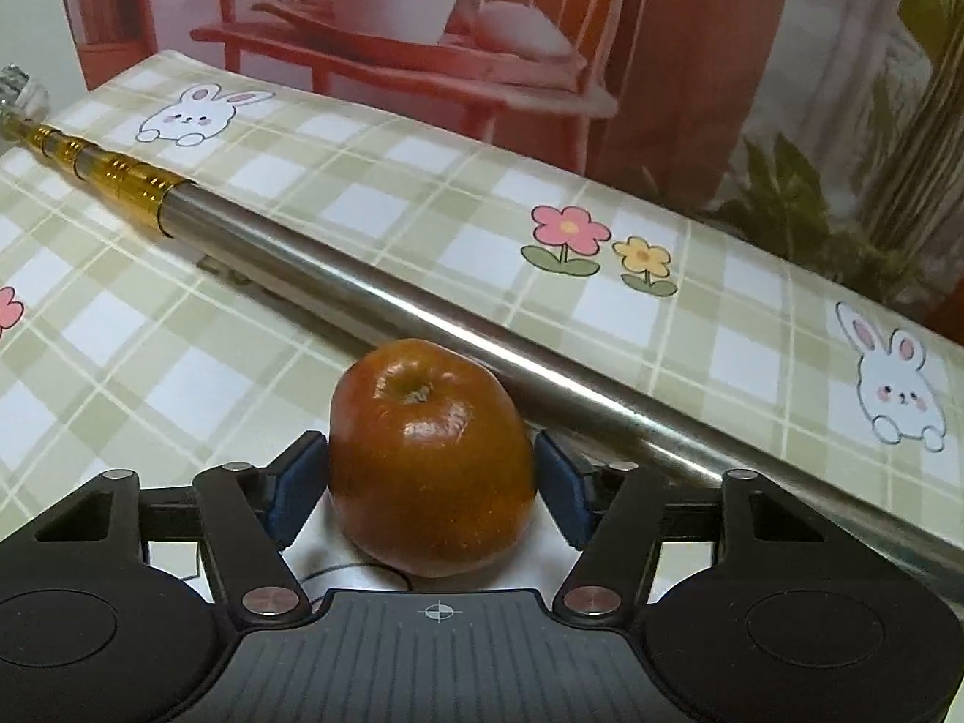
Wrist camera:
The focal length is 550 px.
Operator: For this photo, is the apple at (434, 461) or the pole at (385, 306) closer to the camera?
Robot: The apple.
Operator: Let's figure out how wide the apple at (434, 461) is.
Robot: Approx. 1.9 inches.
Operator: Can you measure the pole at (385, 306) to the apple at (434, 461)?
Robot: Approx. 3.5 inches.
